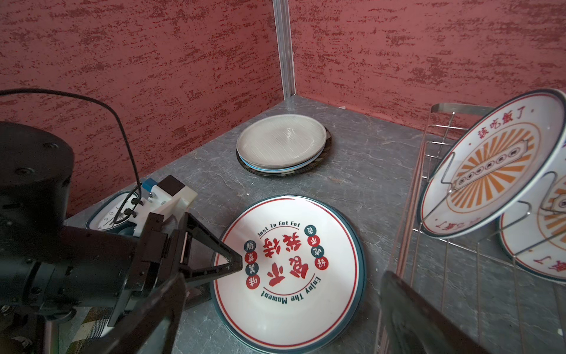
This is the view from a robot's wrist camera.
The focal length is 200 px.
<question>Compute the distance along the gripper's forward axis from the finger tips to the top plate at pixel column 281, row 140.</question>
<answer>39.3 centimeters</answer>
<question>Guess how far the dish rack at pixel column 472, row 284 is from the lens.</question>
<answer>24.0 centimeters</answer>
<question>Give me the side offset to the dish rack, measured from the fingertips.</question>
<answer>23.6 centimeters right</answer>
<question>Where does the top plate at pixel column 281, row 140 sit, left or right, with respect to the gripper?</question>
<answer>right</answer>
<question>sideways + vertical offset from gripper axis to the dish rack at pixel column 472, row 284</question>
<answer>23.6 centimeters right and 13.5 centimeters down</answer>
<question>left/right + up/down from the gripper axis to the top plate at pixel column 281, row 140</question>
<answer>1.1 centimeters right and 6.3 centimeters down</answer>
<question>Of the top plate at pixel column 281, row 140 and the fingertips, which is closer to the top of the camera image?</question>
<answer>the top plate at pixel column 281, row 140</answer>
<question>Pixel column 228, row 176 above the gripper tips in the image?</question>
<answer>yes</answer>
